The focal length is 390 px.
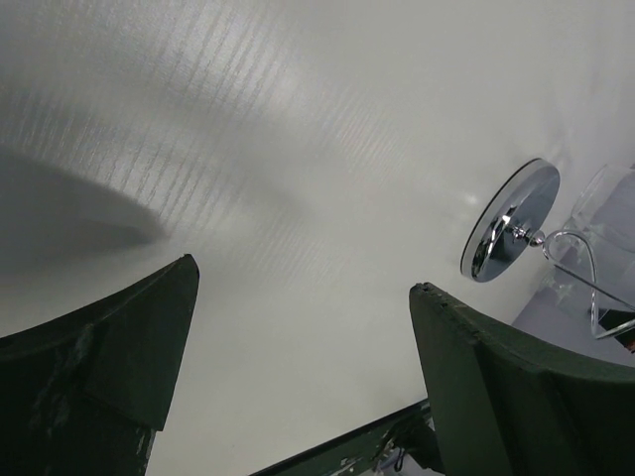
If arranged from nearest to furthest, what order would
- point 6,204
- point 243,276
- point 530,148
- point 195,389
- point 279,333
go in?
point 6,204 → point 243,276 → point 195,389 → point 279,333 → point 530,148

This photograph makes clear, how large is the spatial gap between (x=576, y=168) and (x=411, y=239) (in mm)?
362

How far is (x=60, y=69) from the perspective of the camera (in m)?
0.104

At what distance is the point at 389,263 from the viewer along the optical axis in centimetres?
29.6

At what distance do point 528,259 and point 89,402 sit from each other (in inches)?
26.07

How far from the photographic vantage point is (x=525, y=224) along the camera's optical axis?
41.0cm

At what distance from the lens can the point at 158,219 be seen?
0.483ft

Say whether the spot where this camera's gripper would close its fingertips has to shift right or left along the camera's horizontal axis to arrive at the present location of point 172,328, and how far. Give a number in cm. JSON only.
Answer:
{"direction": "left", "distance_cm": 4.1}

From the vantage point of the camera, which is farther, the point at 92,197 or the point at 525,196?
the point at 525,196

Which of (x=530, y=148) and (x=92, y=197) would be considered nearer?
(x=92, y=197)

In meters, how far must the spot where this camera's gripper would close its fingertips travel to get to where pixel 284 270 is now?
0.068

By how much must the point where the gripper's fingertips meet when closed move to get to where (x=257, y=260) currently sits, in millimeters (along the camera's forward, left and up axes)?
(48, 25, 10)

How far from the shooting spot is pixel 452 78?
8.74 inches

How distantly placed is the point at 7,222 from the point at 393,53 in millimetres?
166

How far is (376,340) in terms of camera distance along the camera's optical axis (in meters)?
0.367

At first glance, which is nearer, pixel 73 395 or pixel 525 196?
pixel 73 395

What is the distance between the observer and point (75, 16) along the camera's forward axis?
10.0 centimetres

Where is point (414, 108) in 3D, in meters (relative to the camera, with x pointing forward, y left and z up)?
(0.214, -0.052, 0.074)

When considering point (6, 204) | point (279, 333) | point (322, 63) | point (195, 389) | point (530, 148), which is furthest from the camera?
point (530, 148)

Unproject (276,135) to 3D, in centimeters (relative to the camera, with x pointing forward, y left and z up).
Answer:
(16.2, 1.8, 4.5)

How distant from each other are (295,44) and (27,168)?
3.87 inches

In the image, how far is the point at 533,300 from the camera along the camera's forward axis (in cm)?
91.0

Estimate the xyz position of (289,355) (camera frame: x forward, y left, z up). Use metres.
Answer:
(0.272, 0.022, -0.079)

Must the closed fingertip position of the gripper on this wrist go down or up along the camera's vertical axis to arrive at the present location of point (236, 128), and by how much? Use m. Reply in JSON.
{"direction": "up", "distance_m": 0.062}

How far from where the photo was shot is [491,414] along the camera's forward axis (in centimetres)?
8.3

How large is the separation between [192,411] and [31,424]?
0.183 meters

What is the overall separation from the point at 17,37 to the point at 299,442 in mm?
383
